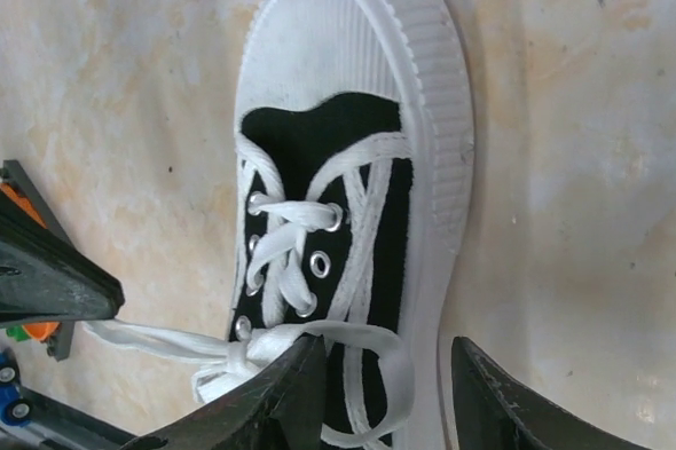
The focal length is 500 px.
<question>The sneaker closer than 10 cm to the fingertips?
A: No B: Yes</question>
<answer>B</answer>
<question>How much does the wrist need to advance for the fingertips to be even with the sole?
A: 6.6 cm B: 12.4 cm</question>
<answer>A</answer>
